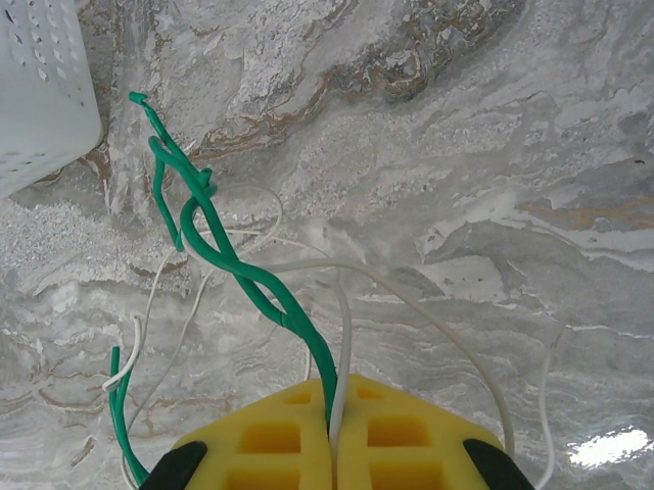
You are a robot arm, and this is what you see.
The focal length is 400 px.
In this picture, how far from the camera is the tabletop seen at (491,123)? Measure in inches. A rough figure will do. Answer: 7 in
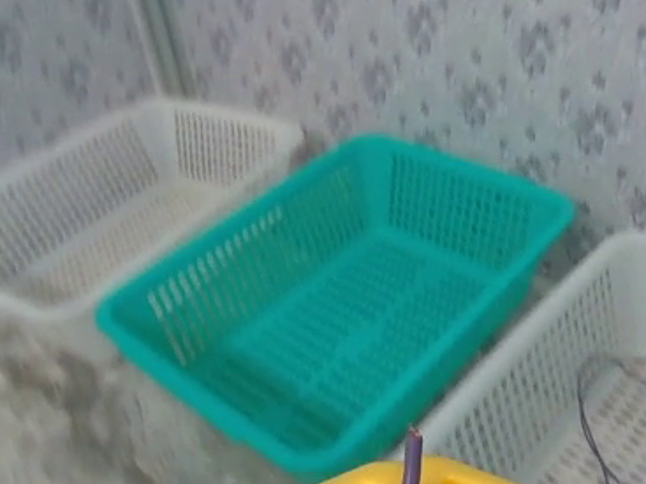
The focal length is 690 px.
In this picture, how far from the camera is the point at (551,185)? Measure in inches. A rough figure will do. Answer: 25 in
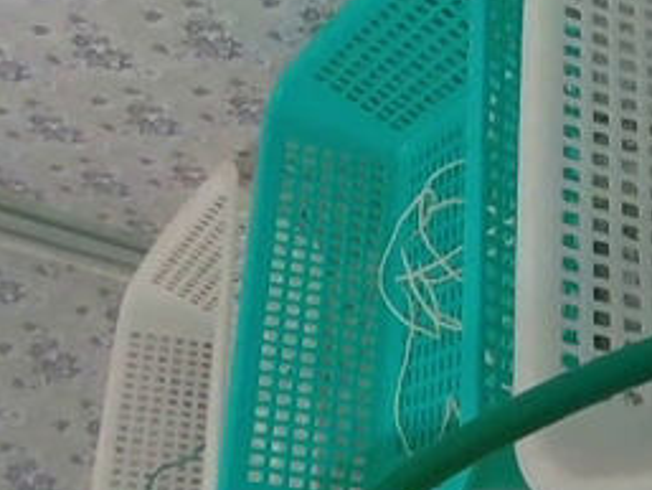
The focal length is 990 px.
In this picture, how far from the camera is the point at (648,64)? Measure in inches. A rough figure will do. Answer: 18 in
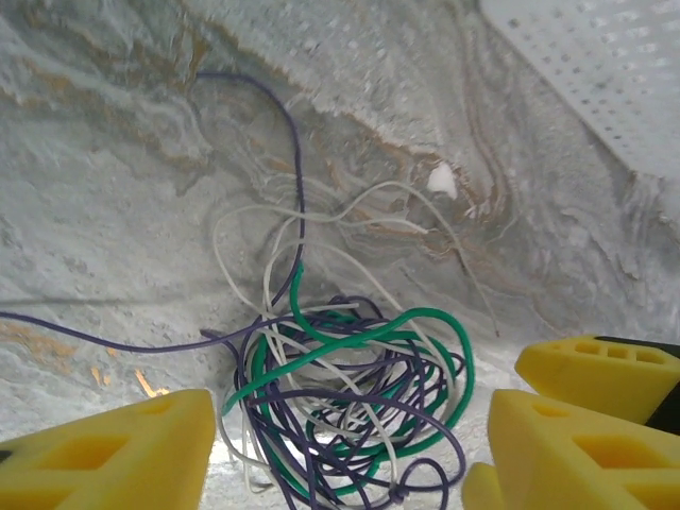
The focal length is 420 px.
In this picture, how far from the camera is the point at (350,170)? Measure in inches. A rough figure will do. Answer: 8 in
